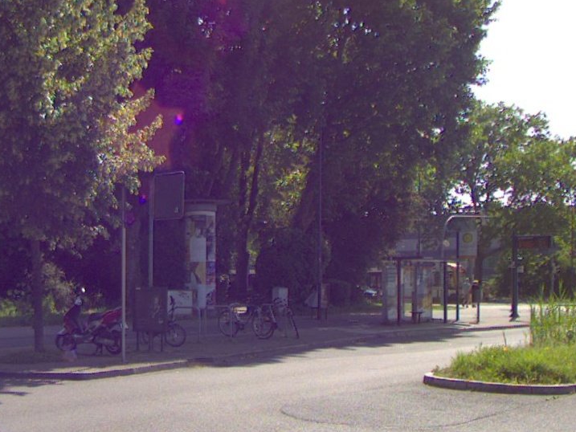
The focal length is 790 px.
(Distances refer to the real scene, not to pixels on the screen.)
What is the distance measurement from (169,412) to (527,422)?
141 inches

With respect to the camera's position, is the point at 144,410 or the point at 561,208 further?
the point at 561,208

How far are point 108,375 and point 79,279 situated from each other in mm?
23348

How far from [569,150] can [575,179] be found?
6.90 m

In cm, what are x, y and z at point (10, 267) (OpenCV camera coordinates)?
(-995, 175, 2738)

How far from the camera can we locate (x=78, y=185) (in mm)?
14468

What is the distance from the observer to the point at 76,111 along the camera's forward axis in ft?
39.5

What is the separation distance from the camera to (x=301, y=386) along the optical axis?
10.7m

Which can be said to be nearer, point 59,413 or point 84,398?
point 59,413

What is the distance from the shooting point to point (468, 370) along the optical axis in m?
11.8

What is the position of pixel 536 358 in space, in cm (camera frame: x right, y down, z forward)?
(328, 190, 1178)

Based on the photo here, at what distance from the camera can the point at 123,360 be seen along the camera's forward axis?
1323cm

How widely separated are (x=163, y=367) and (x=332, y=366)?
9.36ft

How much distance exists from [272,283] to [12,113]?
20795mm

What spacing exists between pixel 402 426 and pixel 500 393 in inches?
114

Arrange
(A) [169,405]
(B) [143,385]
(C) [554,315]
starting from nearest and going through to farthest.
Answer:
(A) [169,405], (B) [143,385], (C) [554,315]

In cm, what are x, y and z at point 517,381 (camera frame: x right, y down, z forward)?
(286, 207, 1099)

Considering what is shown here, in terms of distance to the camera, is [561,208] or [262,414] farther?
[561,208]

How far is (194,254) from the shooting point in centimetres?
2973

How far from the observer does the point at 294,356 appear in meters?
16.3

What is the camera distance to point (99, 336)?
15.3 metres

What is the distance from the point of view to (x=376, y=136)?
122 feet

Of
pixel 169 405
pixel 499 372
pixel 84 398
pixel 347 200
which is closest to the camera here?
pixel 169 405
